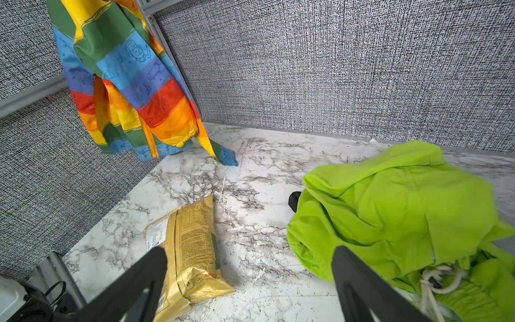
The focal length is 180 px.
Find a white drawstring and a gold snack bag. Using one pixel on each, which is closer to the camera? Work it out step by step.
White drawstring: pixel (435, 273), depth ≈ 24.1 cm
Gold snack bag: pixel (183, 231), depth ≈ 42.6 cm
Compare the depths: 24.1 < 42.6
Closer: white drawstring
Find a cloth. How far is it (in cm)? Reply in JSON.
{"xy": [151, 117], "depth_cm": 43.8}
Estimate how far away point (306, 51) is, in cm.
54.1
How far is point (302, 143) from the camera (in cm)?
63.4
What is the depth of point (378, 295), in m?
0.067
